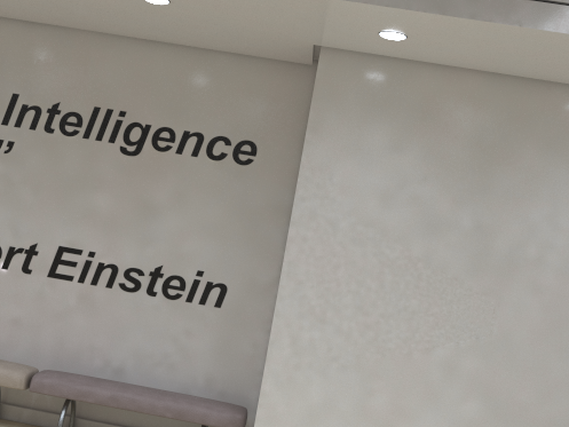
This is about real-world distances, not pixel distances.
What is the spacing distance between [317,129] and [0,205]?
2966mm

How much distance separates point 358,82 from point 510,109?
116 cm

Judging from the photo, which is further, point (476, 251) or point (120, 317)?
point (120, 317)

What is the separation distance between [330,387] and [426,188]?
171cm

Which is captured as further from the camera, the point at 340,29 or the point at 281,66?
the point at 281,66

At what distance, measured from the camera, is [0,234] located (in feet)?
29.1

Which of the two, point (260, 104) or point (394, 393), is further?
point (260, 104)

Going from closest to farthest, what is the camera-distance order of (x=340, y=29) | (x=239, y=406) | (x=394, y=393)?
1. (x=340, y=29)
2. (x=394, y=393)
3. (x=239, y=406)

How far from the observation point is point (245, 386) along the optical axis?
8779mm

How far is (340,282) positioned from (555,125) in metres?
2.01

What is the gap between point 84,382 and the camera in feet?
27.2

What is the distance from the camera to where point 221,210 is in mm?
8842

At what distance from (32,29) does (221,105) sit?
5.95ft

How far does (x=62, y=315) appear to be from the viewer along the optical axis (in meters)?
8.83

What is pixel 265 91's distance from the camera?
350 inches

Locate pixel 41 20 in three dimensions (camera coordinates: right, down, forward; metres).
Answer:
(-2.09, -1.67, 8.73)

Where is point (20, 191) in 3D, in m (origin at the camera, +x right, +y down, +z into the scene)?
(-2.34, -0.20, 8.88)

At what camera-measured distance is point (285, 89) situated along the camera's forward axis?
29.1 feet

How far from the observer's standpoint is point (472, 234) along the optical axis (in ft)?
26.1

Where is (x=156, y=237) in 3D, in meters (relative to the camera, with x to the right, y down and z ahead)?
(-1.12, 0.21, 8.85)

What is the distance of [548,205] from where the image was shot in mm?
7946

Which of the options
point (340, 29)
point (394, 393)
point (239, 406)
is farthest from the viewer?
point (239, 406)

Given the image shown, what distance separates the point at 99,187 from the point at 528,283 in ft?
12.1
